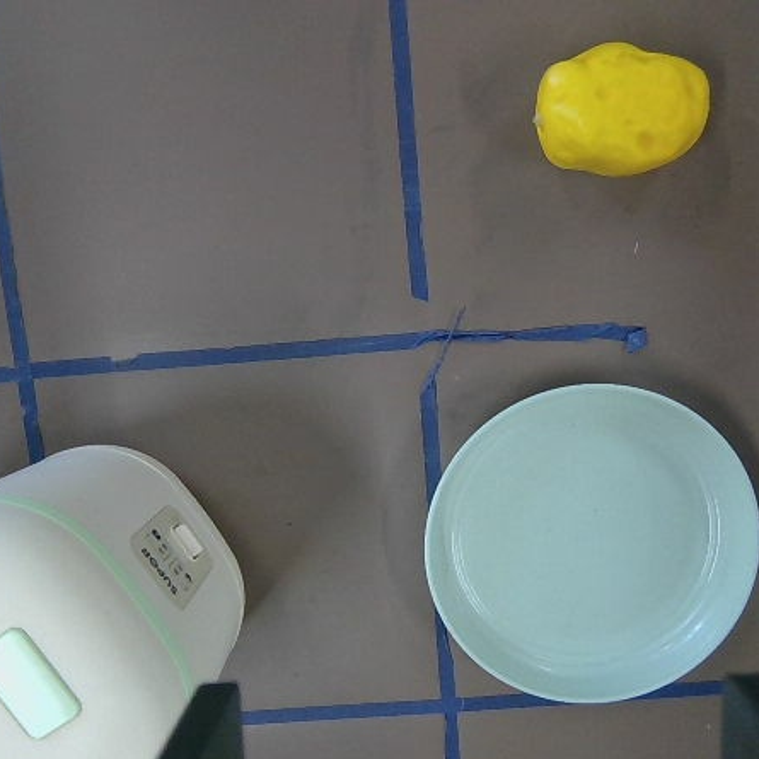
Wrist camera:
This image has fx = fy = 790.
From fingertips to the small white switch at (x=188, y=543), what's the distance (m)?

0.295 metres from the fingertips.

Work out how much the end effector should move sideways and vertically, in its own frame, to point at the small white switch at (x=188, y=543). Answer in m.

Move the gripper 0.136 metres left and 0.037 metres down.

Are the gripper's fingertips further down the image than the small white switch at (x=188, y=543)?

Yes.

